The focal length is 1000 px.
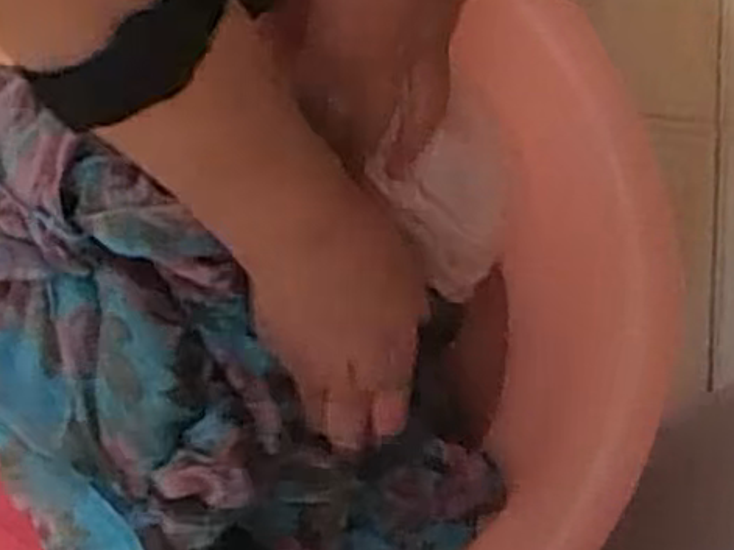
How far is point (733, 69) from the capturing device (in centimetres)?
100.2

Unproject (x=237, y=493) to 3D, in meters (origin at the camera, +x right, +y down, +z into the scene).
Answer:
(-0.053, 0.090, 0.403)

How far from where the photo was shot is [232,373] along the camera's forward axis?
17.08 inches

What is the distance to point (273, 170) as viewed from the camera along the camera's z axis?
0.377m

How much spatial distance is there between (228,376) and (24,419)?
86 millimetres

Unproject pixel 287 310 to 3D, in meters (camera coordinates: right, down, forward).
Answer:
(-0.032, 0.015, 0.398)

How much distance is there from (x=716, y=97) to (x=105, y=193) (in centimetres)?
78.1

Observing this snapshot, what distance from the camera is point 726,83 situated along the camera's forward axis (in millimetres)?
1008

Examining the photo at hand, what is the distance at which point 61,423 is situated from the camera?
0.411 metres

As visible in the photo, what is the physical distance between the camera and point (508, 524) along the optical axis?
457mm

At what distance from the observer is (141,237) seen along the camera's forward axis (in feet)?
1.294

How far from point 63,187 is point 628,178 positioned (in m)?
0.247

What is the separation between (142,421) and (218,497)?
0.044 metres

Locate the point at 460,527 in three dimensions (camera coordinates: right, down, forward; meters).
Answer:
(0.044, 0.120, 0.467)

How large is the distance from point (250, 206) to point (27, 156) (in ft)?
0.323

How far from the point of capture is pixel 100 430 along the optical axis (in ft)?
1.327

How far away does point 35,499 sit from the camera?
0.409m
